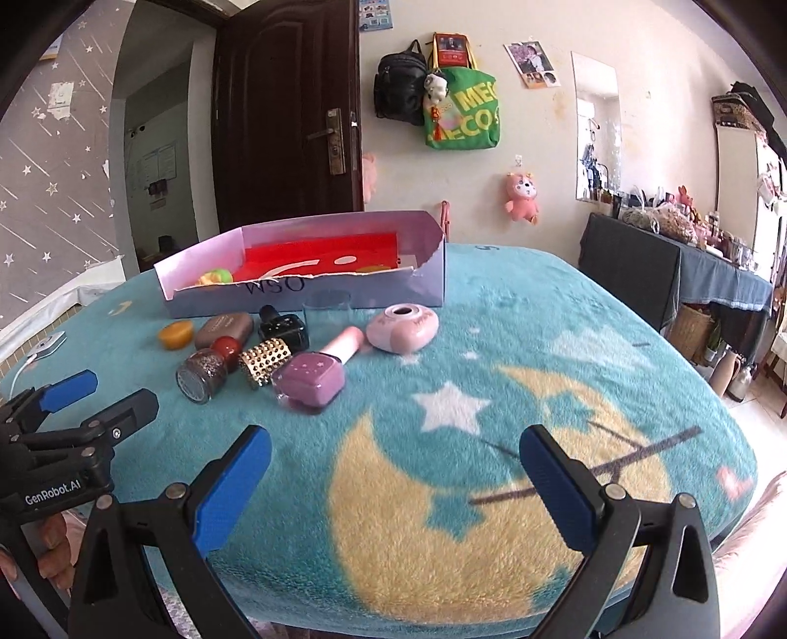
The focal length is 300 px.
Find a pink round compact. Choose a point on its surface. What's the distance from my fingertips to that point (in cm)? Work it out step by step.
Where the fingertips would meet: at (396, 424), depth ≈ 12.9 cm
Pink round compact: at (403, 329), depth ≈ 20.0 cm
Forward = object depth - fingertip depth = 20.0 - 12.9 = 7.1 cm
Right of the fingertips ≈ 0.5 cm
Down from the fingertips ≈ -4.4 cm
Distance = √(forward² + right² + down²) = √(7.1² + 0.5² + (-4.4)²) = 8.4 cm
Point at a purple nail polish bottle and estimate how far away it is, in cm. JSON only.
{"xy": [310, 380], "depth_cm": 15.7}
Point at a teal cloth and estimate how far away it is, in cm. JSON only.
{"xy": [446, 413], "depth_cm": 15.7}
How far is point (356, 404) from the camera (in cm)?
16.7
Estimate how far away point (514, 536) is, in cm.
9.2
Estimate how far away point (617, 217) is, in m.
1.094
